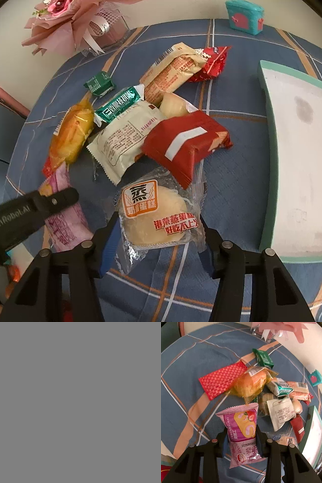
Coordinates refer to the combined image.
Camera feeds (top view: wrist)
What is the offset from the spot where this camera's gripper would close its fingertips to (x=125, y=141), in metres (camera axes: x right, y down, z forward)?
(-0.030, -0.066, 0.015)

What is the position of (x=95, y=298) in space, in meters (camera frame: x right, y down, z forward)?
(-0.025, 0.052, 0.035)

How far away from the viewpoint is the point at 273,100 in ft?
0.397

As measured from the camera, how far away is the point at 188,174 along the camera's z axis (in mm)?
100

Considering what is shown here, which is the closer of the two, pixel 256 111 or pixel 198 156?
pixel 198 156

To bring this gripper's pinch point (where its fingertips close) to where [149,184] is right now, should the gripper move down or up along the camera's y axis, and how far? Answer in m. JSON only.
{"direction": "up", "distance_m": 0.031}

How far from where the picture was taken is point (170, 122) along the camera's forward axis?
0.386 ft

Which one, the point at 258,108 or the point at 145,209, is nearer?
the point at 145,209

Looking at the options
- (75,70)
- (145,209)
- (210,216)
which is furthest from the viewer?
(75,70)

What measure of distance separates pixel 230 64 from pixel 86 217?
0.300 m

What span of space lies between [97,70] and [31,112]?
355 millimetres

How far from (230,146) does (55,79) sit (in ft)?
2.117

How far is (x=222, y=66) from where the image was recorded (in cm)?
16.0

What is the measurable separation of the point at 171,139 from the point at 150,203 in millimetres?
48

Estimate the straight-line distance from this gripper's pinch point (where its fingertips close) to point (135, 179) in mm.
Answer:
54

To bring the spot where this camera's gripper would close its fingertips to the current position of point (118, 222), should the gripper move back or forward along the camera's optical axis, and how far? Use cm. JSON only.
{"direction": "back", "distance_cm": 3.0}

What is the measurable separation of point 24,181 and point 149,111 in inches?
13.58

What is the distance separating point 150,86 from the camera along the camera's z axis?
174 millimetres

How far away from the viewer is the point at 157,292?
10.9 cm

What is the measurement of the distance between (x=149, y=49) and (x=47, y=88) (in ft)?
1.502

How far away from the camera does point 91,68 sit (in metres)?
0.320

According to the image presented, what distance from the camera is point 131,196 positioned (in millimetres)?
109

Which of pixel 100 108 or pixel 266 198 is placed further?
pixel 100 108

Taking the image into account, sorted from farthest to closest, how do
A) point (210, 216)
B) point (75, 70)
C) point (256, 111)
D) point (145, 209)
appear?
point (75, 70) → point (256, 111) → point (210, 216) → point (145, 209)

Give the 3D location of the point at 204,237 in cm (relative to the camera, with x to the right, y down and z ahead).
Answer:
(2.7, 4.6, 8.1)

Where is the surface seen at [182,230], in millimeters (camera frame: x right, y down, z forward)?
(15, 44, 90)

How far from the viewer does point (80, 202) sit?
0.176 meters
